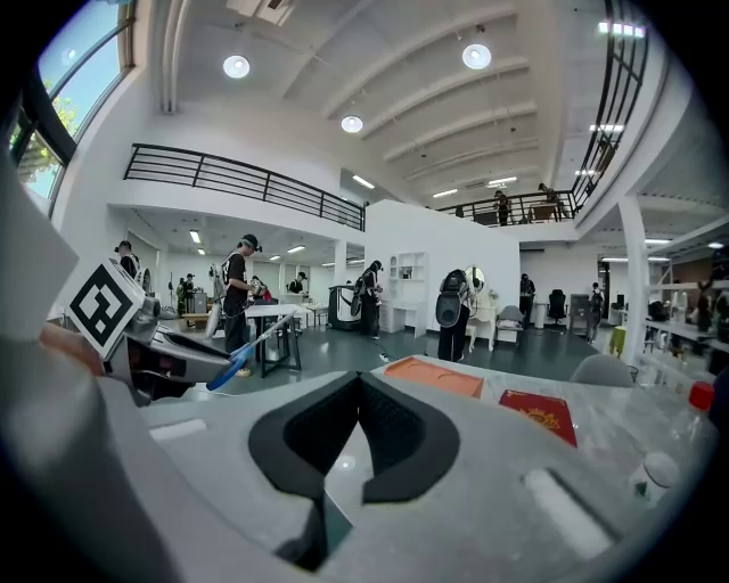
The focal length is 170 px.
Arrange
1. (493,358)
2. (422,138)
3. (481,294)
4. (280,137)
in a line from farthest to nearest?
(422,138)
(280,137)
(481,294)
(493,358)

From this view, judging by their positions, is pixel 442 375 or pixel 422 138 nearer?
pixel 442 375

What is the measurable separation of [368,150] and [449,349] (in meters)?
6.42

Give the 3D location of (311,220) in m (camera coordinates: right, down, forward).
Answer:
(-1.212, -1.616, 3.949)

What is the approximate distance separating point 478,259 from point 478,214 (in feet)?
7.11

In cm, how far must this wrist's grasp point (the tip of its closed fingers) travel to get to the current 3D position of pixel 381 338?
346.4

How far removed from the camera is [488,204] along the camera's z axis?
4001mm

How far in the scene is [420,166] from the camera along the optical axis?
218.72 inches

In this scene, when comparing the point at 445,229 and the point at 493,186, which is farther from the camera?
the point at 493,186

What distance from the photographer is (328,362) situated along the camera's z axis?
2.22 m

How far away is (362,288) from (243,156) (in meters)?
3.96

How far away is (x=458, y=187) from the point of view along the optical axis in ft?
17.17

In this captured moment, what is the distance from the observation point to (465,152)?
4.28 metres

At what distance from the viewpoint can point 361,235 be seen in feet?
16.49

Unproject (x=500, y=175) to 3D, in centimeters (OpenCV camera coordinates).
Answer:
(463.0, -367.9, 417.0)

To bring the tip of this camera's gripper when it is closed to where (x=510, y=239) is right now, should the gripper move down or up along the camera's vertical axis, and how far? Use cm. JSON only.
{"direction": "up", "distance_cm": 95.2}

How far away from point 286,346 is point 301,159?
14.558 feet

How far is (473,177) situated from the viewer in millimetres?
4776

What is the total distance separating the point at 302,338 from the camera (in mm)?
3178

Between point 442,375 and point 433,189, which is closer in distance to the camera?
point 442,375

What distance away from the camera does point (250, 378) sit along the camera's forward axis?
5.122ft

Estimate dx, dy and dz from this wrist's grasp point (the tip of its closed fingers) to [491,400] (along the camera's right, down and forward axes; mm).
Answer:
(377, 271, 258)

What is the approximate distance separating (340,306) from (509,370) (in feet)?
11.08

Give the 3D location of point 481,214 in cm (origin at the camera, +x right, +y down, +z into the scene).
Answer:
(343.0, -205.7, 411.3)

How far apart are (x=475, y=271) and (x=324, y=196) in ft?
13.41

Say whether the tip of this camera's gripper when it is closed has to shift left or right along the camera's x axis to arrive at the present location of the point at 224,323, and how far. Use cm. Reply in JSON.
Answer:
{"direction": "left", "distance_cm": 149.8}

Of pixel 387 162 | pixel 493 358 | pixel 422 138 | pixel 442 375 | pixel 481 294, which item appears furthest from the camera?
pixel 387 162
